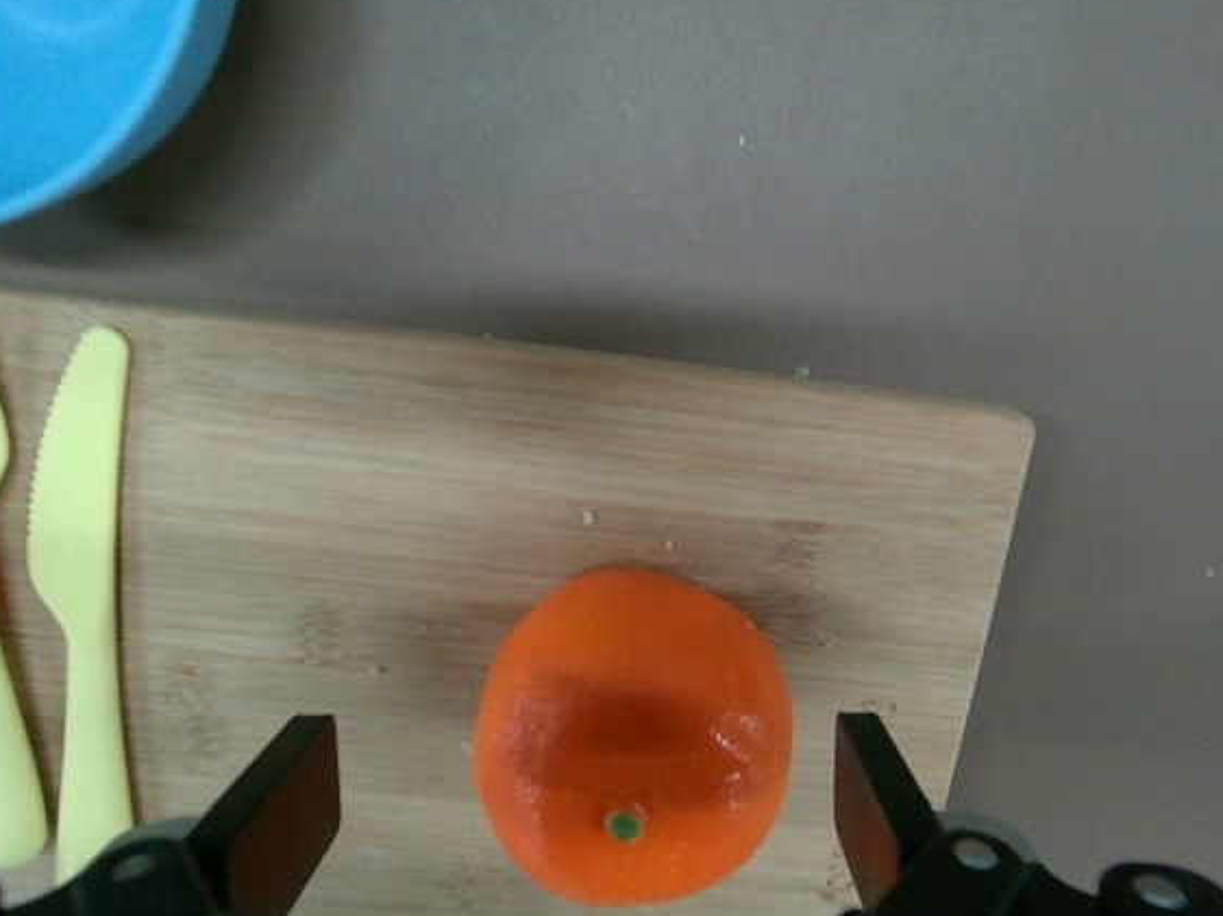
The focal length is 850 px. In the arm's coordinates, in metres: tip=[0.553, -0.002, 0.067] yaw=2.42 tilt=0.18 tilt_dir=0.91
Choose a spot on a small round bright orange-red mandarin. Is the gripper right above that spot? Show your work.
Small round bright orange-red mandarin: pixel (636, 734)
Spot straight below the gripper: (592, 699)
Gap right in the image ~ 0.010 m
Gap up in the image ~ -0.006 m
Image right, in the arm's axes = (cos(yaw), sin(yaw)) = (cos(2.42), sin(2.42)) = (-0.751, 0.661)
Image up, in the arm's axes = (-sin(yaw), cos(yaw)) = (-0.661, -0.751)
Move = gap right * image right + gap up * image up = 0.010 * (-0.751, 0.661) + (-0.006) * (-0.661, -0.751) = (-0.004, 0.011) m
New position = tip + move = (0.553, -0.002) + (-0.004, 0.011) = (0.549, 0.009) m
Distance to move = sqrt((-0.004)**2 + 0.011**2) = 0.012 m
Lined up (within 0.02 m)? 0.012 < 0.02, so yes
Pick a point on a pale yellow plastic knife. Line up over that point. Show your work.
Pale yellow plastic knife: pixel (77, 577)
Spot straight below the gripper: (592, 699)
Gap right in the image ~ -0.134 m
Gap up in the image ~ 0.009 m
Image right, in the arm's axes = (cos(yaw), sin(yaw)) = (cos(2.42), sin(2.42)) = (-0.751, 0.661)
Image up, in the arm's axes = (-sin(yaw), cos(yaw)) = (-0.661, -0.751)
Move = gap right * image right + gap up * image up = -0.134 * (-0.751, 0.661) + 0.009 * (-0.661, -0.751) = (0.095, -0.095) m
New position = tip + move = (0.553, -0.002) + (0.095, -0.095) = (0.648, -0.097) m
Distance to move = sqrt(0.095**2 + (-0.095)**2) = 0.134 m
Lined up already (within 0.02 m)? 0.134 >= 0.02, so no
